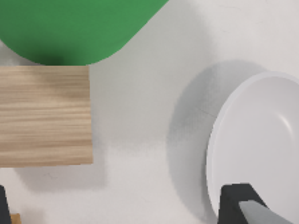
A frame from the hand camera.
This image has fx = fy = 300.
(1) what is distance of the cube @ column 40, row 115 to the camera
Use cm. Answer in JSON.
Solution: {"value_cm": 9.8}
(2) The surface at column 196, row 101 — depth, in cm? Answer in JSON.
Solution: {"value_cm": 15.9}
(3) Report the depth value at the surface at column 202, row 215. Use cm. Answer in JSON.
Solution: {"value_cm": 15.6}
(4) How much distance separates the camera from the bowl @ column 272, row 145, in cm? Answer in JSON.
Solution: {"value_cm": 17.1}
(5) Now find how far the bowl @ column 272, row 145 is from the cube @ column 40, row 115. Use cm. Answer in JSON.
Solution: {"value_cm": 13.5}
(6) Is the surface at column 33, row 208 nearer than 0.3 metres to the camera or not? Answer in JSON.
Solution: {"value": true}
